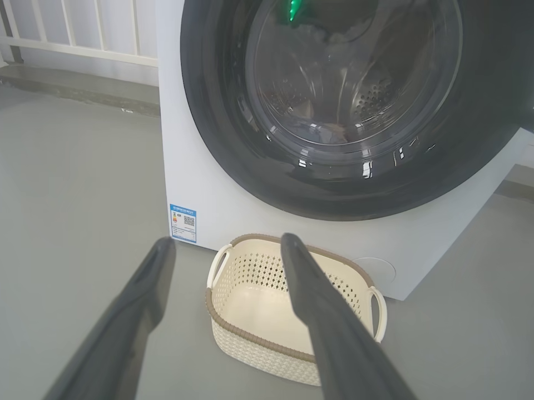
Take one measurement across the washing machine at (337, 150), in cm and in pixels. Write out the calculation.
True span ≈ 60.4 cm
Endpoints: (163, 150), (523, 150)
Span in pixels = 523 - 163 = 360 px
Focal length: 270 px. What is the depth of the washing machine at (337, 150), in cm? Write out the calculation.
Distance = focal length × true span / span in pixels = 270 × 60.4 / 360 = 45.3 cm
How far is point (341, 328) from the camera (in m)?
0.064
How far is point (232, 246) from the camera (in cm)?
56.0
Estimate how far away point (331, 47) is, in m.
0.402
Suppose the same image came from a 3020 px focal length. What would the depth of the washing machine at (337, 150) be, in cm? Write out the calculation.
Distance = focal length × true span / span in pixels = 3020 × 60.4 / 360 = 506.7 cm
